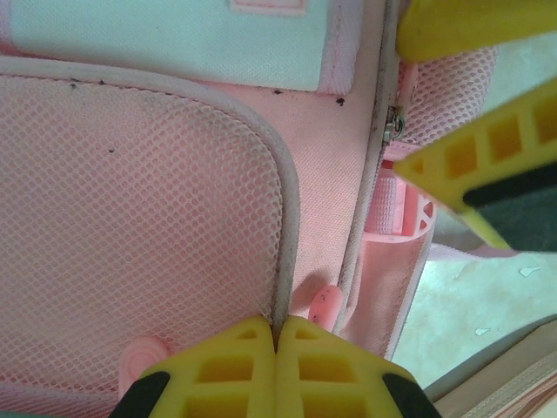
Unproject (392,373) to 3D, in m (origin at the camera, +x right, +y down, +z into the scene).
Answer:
(0.023, 0.030, 0.064)

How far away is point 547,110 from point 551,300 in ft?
0.766

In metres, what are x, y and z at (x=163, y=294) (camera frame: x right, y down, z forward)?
(-0.032, 0.024, 0.100)

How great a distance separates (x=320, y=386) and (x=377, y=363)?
0.014m

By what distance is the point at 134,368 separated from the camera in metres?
0.097

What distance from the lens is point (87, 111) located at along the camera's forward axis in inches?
3.61

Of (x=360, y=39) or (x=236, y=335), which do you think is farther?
(x=360, y=39)

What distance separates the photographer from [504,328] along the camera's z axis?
0.770ft

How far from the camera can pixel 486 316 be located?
0.231 m

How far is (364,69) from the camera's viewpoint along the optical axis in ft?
0.381

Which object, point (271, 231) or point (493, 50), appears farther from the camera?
point (493, 50)

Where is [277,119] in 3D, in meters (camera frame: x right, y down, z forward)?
(0.001, -0.031, 0.116)

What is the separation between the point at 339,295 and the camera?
0.125 meters

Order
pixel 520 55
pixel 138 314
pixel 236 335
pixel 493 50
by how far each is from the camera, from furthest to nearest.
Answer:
pixel 520 55, pixel 493 50, pixel 138 314, pixel 236 335

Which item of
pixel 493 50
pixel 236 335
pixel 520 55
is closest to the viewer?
pixel 236 335

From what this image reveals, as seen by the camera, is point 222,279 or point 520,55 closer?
point 222,279

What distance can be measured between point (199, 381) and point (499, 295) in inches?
9.37

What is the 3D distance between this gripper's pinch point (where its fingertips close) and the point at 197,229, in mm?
37

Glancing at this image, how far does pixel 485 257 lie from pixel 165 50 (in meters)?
0.221

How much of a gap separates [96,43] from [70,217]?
5.4cm

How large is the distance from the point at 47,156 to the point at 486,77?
16.5 cm

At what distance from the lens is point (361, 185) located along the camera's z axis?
126 millimetres

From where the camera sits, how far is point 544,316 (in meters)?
0.240

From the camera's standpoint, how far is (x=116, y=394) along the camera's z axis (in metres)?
0.105

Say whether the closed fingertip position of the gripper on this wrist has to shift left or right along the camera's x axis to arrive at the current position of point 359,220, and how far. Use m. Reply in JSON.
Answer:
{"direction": "right", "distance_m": 0.031}

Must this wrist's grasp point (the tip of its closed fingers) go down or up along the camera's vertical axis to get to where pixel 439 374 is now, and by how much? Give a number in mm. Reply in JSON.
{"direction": "down", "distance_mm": 75}

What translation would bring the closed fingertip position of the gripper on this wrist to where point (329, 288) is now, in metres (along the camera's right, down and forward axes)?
(0.020, -0.006, 0.033)
